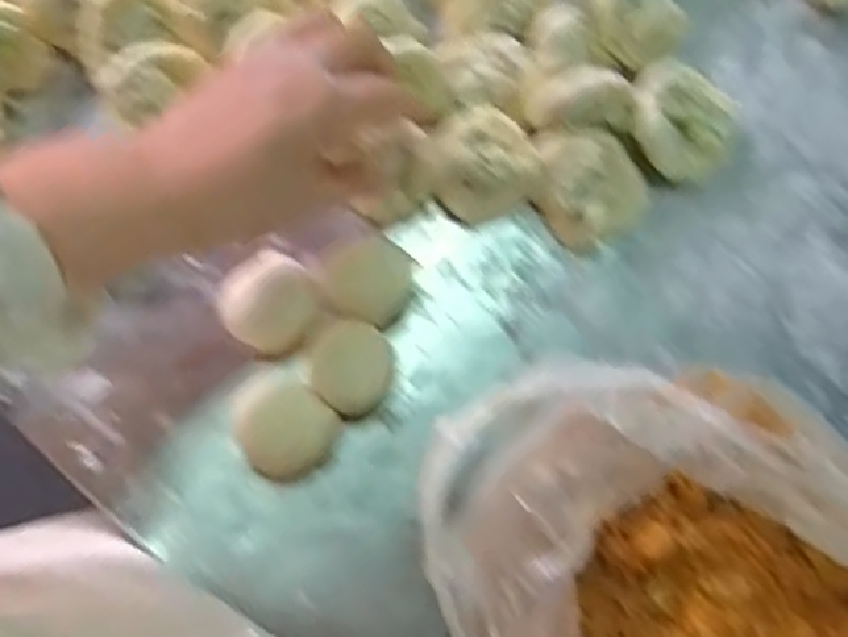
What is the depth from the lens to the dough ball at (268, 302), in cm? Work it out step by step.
Edges: (297, 261), (238, 340)
Actual span across the view ~ 4.9 cm
Apparent span = sqrt((297 - 238)**2 + (340 - 261)**2) = 99 px
Focal length ~ 860 px
Depth = focal length * actual span / apparent span = 860 * 4.9 / 99 = 42.6 cm
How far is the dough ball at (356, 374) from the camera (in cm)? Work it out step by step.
Edges: (349, 318), (349, 417)
Actual span across the view ~ 4.9 cm
Apparent span = 417 - 318 = 99 px
Depth = focal length * actual span / apparent span = 860 * 4.9 / 99 = 42.6 cm
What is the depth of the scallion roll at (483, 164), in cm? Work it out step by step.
Edges: (450, 115), (508, 212)
Actual span across the view ~ 5.9 cm
Apparent span = sqrt((508 - 450)**2 + (212 - 115)**2) = 113 px
Depth = focal length * actual span / apparent span = 860 * 5.9 / 113 = 44.9 cm
